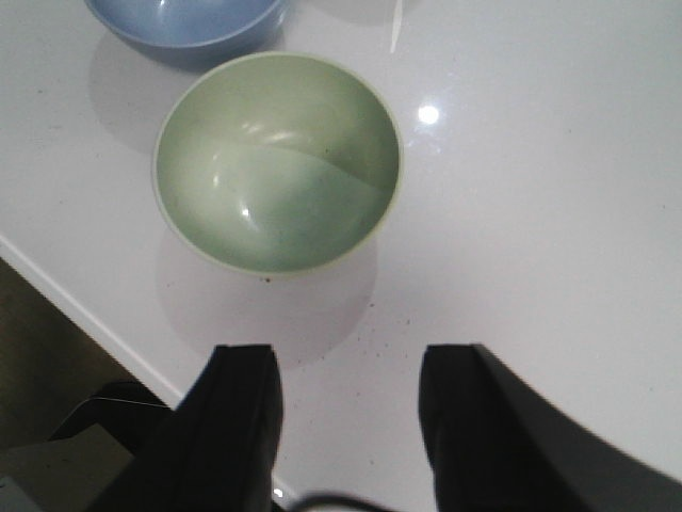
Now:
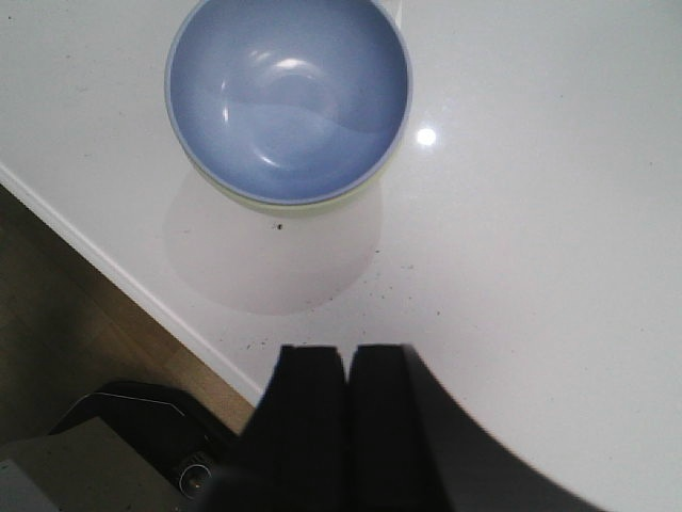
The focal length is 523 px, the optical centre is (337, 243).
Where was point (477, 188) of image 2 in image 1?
[478, 233]
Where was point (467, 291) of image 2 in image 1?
hidden
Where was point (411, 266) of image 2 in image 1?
[408, 320]
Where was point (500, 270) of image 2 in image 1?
[501, 324]
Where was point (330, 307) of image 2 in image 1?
[322, 367]
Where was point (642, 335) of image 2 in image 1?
[650, 395]
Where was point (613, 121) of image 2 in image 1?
[623, 157]
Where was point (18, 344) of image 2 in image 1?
[16, 345]
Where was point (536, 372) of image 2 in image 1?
hidden
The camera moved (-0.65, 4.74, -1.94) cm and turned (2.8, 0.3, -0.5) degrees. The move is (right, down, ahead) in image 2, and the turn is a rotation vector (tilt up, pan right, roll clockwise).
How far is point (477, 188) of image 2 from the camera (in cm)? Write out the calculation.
In image 1: (478, 233)
Lens distortion: small
With the camera's turn undone = (478, 233) rotated by (-2.8, -0.3, 0.5) degrees = (475, 260)
Parallax in y = 260 - 188 = 72 px
Pixels from centre = 260 - 243 = 17 px
Depth = (focal length * move down - pixels from centre * move ahead) / parallax = (523 * 4.74 - 17 * (-1.94)) / 72 = (2479.02 - (-32.98)) / 72 = 2512 / 72 = 34.9 cm
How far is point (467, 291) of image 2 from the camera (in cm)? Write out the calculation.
In image 1: hidden, so can't triangulate
Estimated depth ~ 32.6 cm
